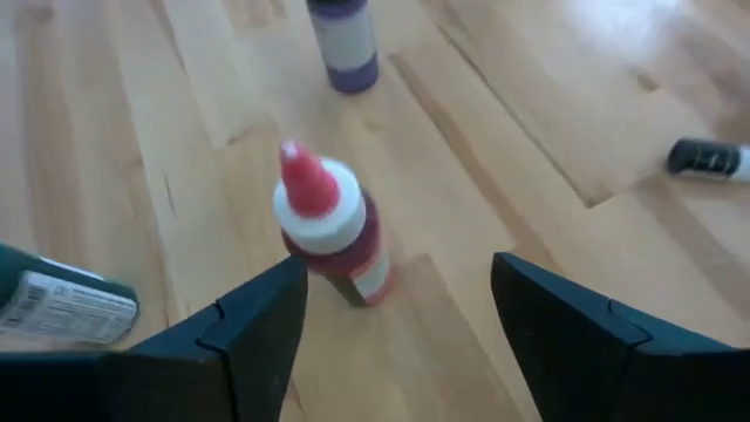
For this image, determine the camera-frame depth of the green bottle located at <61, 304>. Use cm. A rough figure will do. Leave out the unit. 16
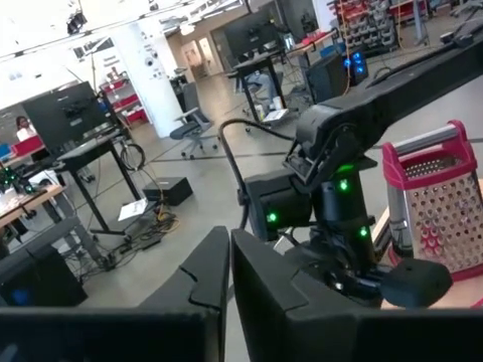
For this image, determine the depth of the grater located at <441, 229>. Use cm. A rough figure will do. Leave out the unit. 51
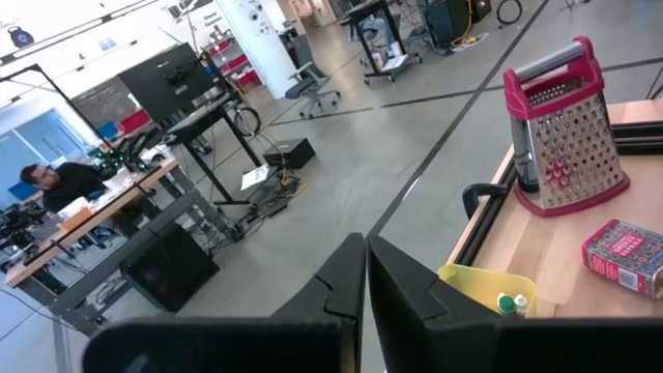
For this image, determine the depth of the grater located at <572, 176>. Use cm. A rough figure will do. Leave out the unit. 51
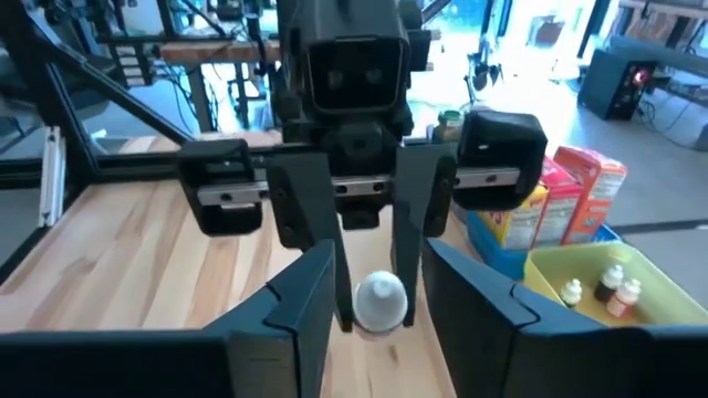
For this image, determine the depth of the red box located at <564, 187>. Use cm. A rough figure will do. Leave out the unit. 38
